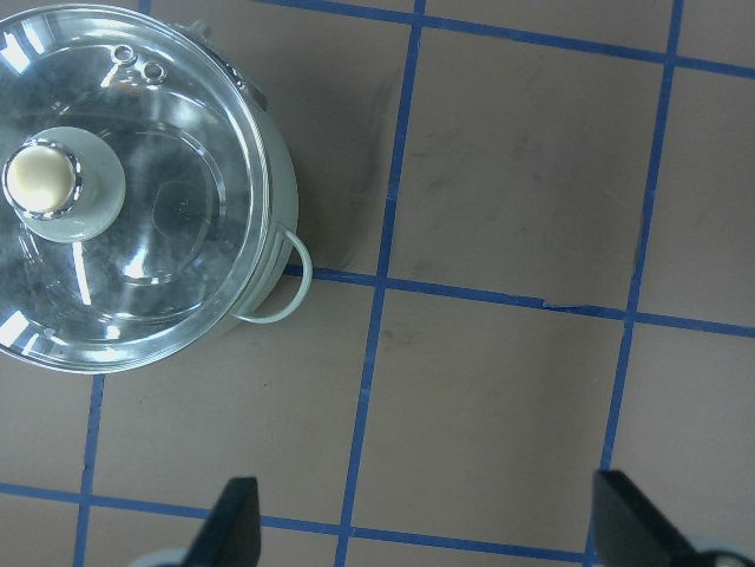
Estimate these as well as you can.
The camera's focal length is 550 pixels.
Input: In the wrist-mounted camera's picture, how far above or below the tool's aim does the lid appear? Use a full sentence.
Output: The gripper's vertical error to the lid, expressed in its own frame, is 0.092 meters up.
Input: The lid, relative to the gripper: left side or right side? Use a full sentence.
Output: From the hand's current position, the lid is to the left.
